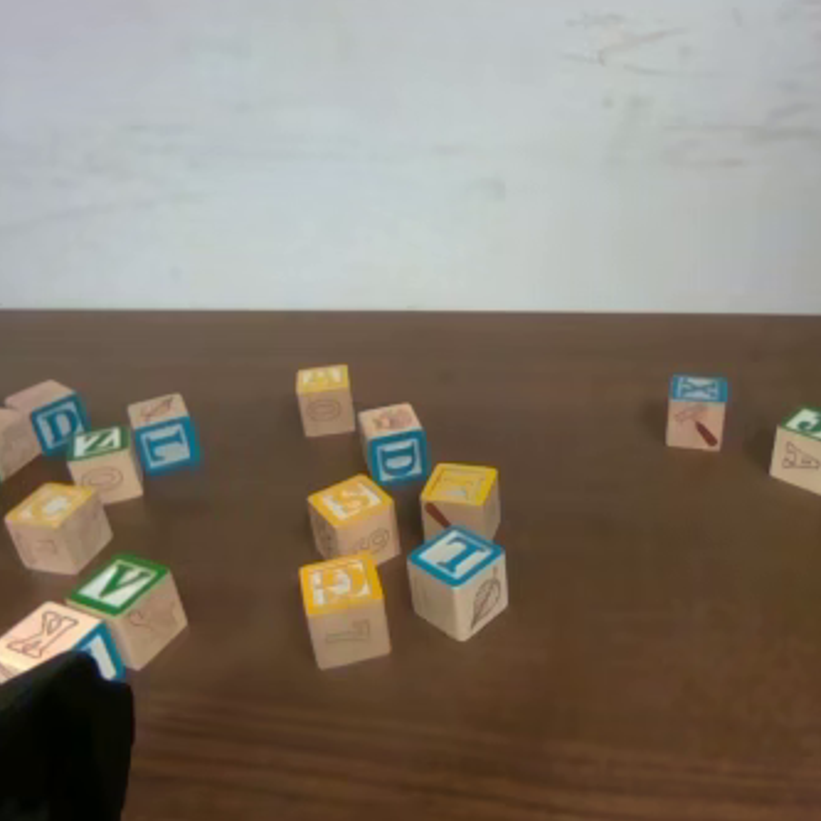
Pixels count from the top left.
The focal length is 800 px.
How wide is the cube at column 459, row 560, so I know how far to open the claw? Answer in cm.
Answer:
4.0cm
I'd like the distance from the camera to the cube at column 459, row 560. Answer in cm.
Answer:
32.9cm
